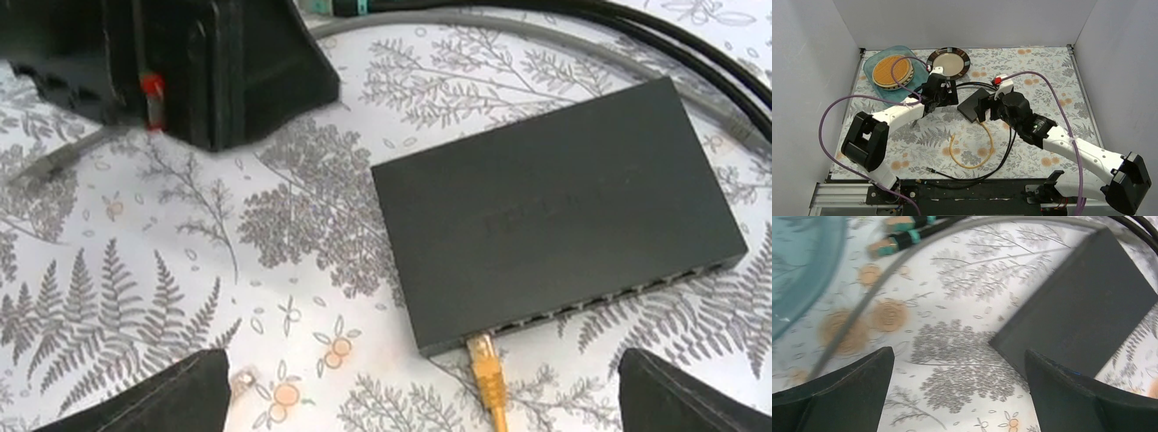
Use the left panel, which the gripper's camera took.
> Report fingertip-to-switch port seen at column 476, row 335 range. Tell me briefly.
Close to 0.176 metres.
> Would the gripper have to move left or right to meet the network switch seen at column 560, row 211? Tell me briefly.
Right, judging by the image.
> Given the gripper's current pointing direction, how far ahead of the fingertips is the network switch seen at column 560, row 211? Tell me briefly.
0.158 metres ahead.
